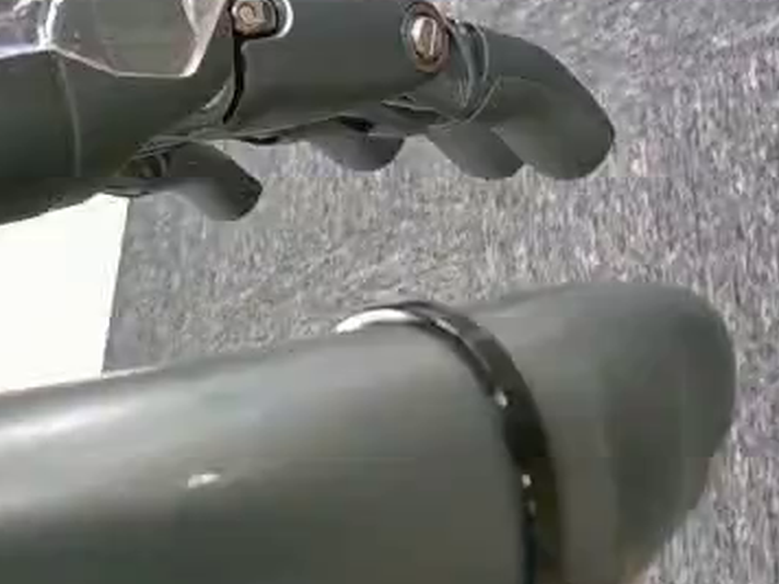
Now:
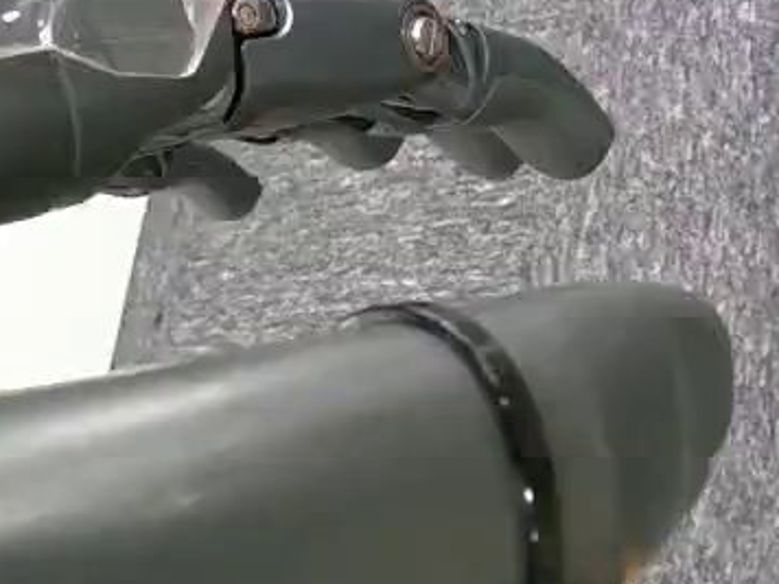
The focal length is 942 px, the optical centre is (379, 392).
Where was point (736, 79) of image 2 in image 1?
[641, 225]
